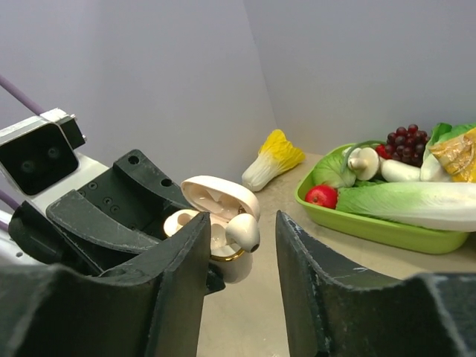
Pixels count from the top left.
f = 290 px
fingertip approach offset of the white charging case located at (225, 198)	0.012 m
